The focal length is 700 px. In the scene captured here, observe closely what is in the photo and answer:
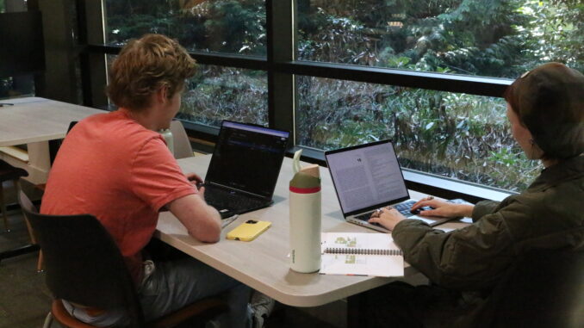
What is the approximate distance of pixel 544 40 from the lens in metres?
2.99

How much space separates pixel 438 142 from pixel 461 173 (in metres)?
0.20

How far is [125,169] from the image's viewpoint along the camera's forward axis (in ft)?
6.55

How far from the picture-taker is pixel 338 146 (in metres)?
4.02

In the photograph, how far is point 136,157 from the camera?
1.99 meters

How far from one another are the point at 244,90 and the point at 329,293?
300 centimetres

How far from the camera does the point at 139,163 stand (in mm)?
1990

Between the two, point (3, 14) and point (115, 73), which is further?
point (3, 14)

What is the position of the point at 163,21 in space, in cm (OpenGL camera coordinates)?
(-96, 106, -519)

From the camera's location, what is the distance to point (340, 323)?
3105 millimetres

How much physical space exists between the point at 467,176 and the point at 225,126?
1.34 m

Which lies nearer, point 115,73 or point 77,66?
point 115,73

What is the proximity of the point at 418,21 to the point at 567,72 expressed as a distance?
5.87 feet

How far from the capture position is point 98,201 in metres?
2.02

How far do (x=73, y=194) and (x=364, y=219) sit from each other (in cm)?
89

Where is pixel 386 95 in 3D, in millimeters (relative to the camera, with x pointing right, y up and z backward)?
(497, 363, -3676)

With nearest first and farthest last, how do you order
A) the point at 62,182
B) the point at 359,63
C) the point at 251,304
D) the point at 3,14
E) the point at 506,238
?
the point at 506,238
the point at 62,182
the point at 251,304
the point at 359,63
the point at 3,14

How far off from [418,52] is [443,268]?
193 centimetres

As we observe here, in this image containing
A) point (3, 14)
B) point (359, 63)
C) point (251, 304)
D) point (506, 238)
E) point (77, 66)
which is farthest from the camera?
point (77, 66)

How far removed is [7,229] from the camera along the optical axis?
14.2 ft

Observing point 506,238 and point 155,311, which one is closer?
point 506,238

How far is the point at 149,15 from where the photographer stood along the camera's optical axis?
5.33m

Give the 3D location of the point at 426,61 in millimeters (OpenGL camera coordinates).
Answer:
(665, 506, -3439)
